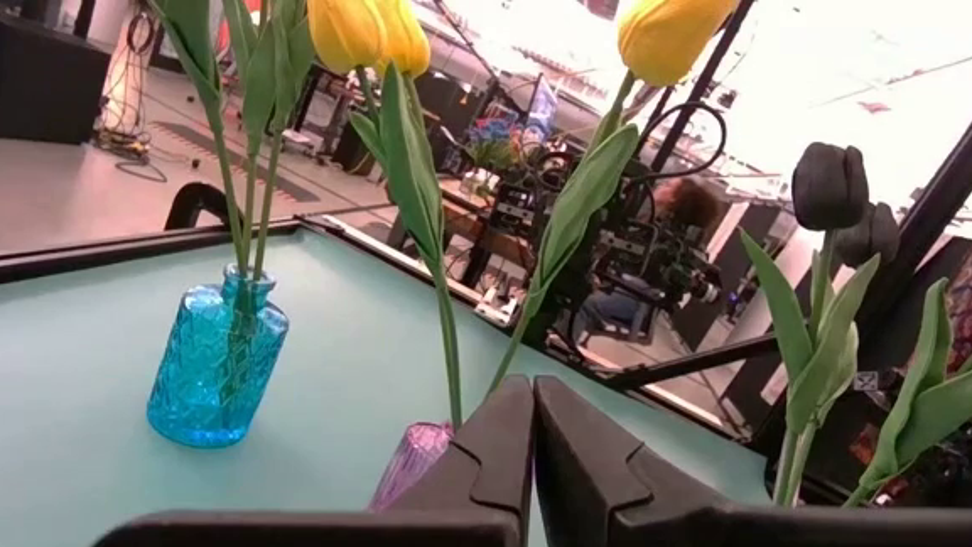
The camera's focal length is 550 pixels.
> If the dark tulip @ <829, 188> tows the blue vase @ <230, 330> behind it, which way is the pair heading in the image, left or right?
Right
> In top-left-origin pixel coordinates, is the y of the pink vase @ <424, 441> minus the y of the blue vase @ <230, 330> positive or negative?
Positive
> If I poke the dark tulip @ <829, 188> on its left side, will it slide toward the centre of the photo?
No
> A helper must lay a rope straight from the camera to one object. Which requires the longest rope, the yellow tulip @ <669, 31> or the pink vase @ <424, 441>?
The pink vase
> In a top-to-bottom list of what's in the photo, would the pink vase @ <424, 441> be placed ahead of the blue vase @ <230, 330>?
No
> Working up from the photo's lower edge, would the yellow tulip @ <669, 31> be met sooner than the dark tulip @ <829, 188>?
No
